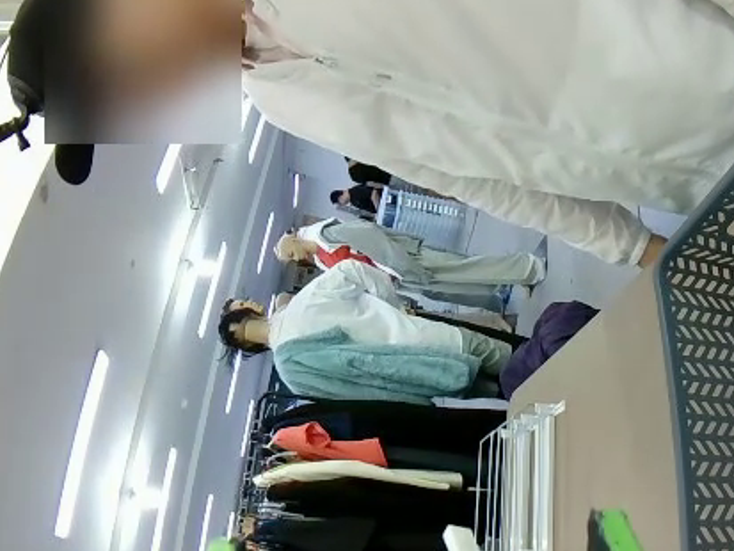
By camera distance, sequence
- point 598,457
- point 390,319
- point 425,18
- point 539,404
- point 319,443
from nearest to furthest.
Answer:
1. point 425,18
2. point 598,457
3. point 539,404
4. point 319,443
5. point 390,319

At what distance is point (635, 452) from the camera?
2.433ft

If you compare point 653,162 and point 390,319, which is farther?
point 390,319

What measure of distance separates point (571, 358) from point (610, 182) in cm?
40.1

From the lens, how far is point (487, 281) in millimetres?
3426

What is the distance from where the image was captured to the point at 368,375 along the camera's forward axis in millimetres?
2176

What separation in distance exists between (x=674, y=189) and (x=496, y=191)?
223 millimetres

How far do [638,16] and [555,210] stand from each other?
0.292 m

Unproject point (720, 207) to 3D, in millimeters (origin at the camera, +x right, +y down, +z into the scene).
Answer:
(291, -61, 476)

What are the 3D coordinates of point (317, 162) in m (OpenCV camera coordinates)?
(-0.471, -1.049, 5.925)

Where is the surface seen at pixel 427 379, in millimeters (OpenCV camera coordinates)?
(207, 359, 2194)

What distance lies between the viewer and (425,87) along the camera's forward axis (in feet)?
2.169

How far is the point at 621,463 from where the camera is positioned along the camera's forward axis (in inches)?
30.29

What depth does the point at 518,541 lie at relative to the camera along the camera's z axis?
1067 millimetres

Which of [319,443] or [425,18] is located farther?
[319,443]

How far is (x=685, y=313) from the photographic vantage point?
1.670ft

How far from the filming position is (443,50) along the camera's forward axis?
63.2 cm

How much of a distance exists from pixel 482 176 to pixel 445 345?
4.995ft

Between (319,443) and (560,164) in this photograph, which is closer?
(560,164)

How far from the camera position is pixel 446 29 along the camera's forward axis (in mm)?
619

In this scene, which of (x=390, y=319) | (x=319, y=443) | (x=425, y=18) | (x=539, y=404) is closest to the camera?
(x=425, y=18)

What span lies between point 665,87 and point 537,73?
138mm

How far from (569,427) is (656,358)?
27.5 centimetres
